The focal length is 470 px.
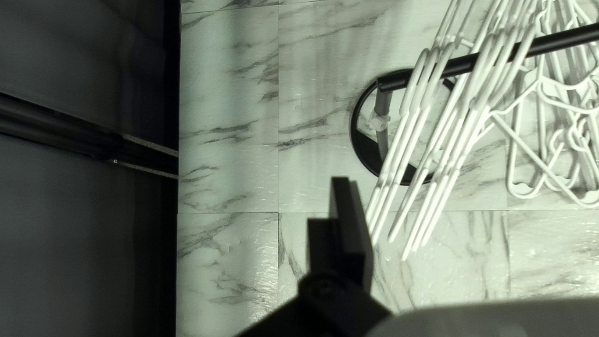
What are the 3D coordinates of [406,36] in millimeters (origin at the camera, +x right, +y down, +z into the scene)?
(149, -183, 690)

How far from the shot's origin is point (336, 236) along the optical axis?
0.404ft

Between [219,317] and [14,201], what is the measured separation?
0.308 m

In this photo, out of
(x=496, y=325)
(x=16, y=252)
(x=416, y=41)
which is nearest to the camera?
(x=496, y=325)

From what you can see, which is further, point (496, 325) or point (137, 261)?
point (137, 261)

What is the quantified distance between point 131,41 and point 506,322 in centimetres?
84.8

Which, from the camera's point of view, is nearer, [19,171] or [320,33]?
[19,171]

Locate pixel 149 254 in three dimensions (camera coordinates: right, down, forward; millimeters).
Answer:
(-266, 153, 842)

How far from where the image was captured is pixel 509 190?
0.628 meters

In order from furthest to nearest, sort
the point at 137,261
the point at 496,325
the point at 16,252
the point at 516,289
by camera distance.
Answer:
the point at 137,261, the point at 516,289, the point at 16,252, the point at 496,325

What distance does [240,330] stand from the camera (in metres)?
0.676

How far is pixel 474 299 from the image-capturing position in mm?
621

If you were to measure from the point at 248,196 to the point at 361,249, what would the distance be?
59.7cm

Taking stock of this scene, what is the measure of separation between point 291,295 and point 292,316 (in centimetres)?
58.4

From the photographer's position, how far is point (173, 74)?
0.879 m

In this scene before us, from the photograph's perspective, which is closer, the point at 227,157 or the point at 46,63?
the point at 46,63

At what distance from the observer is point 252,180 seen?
0.707m

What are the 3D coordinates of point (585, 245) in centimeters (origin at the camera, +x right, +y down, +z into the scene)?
(35.6, 9.6, 60.0)

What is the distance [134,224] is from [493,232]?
0.562 m

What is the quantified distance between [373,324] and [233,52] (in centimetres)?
69.2

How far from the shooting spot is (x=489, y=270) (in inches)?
24.47

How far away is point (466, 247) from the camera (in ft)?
2.074

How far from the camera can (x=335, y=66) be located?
0.706 m
